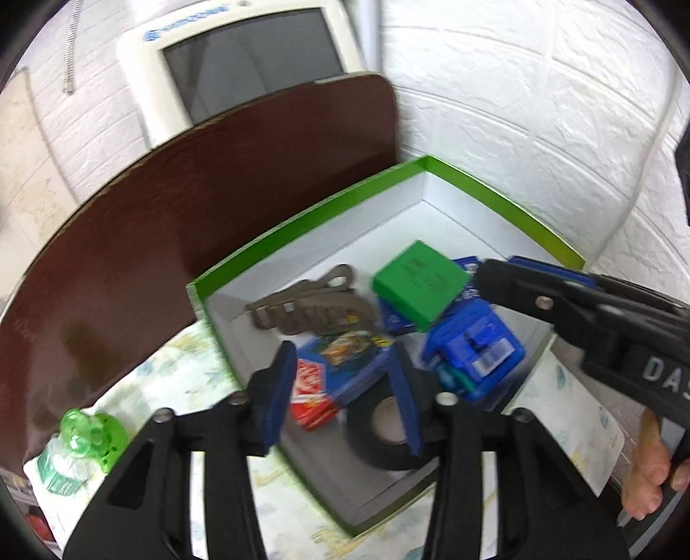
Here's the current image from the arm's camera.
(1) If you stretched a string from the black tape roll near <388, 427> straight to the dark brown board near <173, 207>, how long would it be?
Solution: 20.9 cm
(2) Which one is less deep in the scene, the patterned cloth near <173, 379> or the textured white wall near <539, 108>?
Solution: the textured white wall
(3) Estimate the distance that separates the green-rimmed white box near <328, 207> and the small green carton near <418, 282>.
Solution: 10.0 cm
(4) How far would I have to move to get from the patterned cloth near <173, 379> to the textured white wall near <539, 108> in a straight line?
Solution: 39.9 cm
